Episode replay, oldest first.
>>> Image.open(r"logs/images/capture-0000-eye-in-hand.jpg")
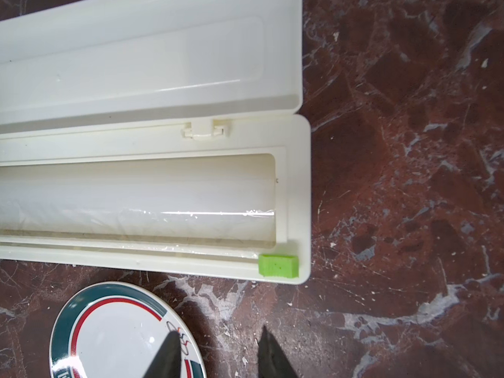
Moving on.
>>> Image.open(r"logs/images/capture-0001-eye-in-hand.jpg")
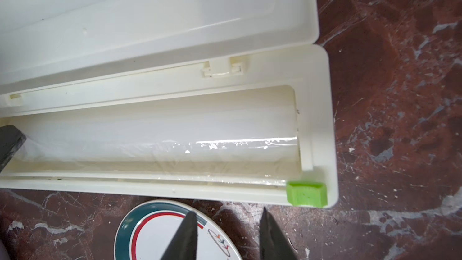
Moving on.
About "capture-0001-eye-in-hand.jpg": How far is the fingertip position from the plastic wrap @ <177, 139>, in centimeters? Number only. 7.8
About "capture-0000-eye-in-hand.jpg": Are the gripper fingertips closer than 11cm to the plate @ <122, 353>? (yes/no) No
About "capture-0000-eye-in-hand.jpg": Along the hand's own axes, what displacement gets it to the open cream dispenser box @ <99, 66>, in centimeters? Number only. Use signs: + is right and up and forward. [-8.3, 8.4, 13.1]
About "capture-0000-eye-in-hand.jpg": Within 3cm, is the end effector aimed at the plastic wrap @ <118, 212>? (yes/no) No
